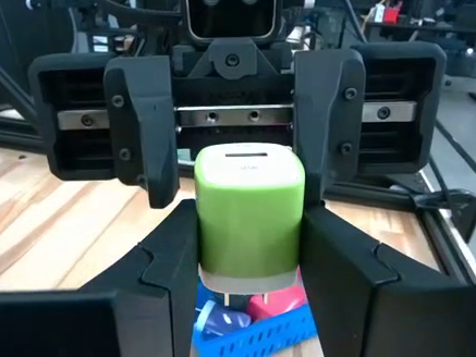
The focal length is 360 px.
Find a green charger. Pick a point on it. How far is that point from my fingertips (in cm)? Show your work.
Where the fingertips would meet: pixel (255, 219), depth ~ 10.9 cm
Green charger: pixel (248, 173), depth ~ 9.4 cm
Ahead = object depth - fingertip depth = 9.4 - 10.9 = -1.5 cm
Right of the fingertips ~ -0.3 cm
Down from the fingertips ~ -1.5 cm
Distance = sqrt(ahead**2 + right**2 + down**2) = sqrt((-1.5)**2 + (-0.3)**2 + (-1.5)**2) = 2.1 cm
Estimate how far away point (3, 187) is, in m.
0.452
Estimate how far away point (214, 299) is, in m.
0.261
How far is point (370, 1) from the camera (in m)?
3.553
